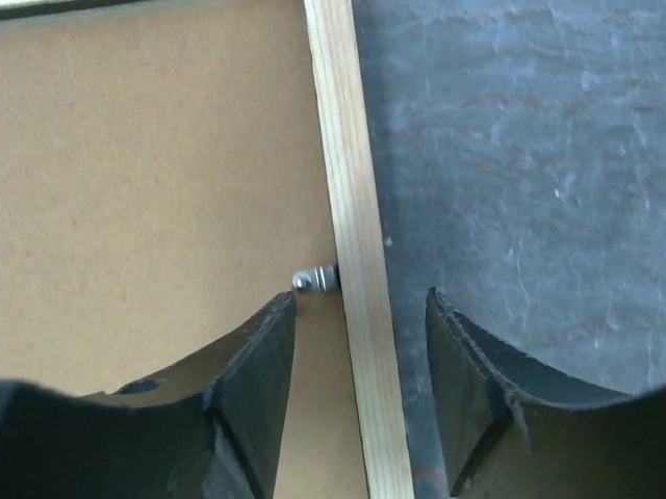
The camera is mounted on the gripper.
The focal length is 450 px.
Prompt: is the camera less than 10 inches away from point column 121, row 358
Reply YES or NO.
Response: YES.

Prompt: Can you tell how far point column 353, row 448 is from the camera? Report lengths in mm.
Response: Around 161 millimetres.

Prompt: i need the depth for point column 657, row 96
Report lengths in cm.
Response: Around 15.4 centimetres.

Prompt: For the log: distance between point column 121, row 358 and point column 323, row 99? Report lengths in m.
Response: Around 0.114 metres.

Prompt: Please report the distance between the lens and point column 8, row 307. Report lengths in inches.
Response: Around 6.6 inches.

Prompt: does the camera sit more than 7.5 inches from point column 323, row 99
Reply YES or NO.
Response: NO.

